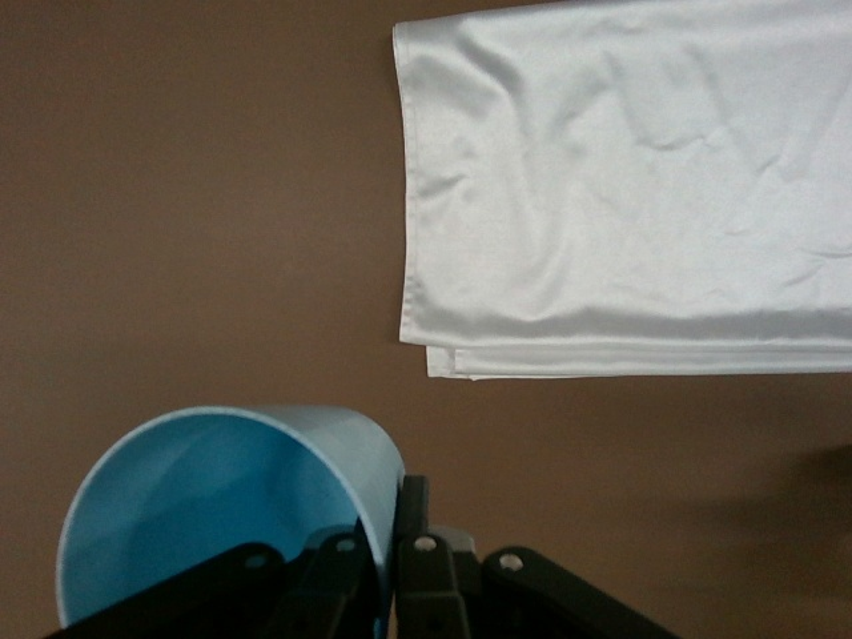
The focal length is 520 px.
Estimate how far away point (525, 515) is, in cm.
54.5
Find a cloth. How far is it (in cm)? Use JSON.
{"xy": [629, 169], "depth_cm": 49.0}
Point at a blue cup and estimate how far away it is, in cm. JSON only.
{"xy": [205, 479], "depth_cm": 17.4}
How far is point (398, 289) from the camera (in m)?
0.539
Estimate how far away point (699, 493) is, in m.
0.514
